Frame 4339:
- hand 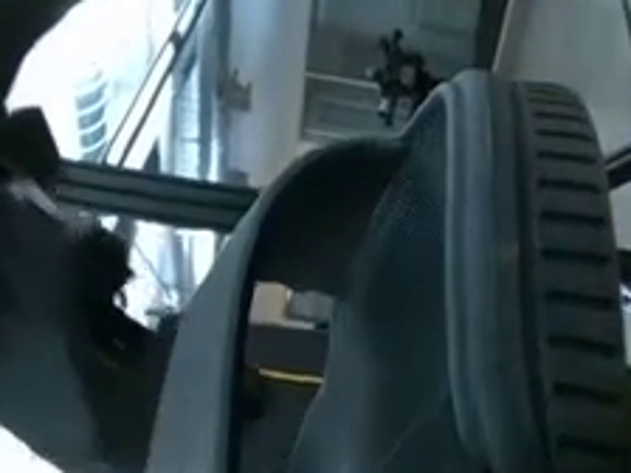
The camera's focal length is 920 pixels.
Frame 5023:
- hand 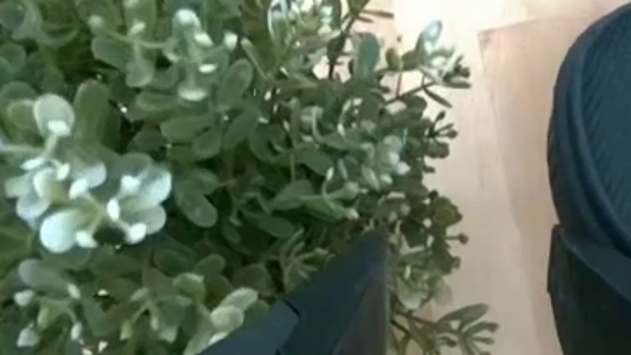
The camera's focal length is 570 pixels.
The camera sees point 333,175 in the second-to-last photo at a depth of 16.2 cm.
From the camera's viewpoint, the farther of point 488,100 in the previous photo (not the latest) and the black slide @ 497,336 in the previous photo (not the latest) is point 488,100 in the previous photo (not the latest).
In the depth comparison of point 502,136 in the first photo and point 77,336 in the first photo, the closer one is point 502,136 in the first photo.
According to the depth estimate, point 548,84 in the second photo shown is 28.9 cm from the camera.
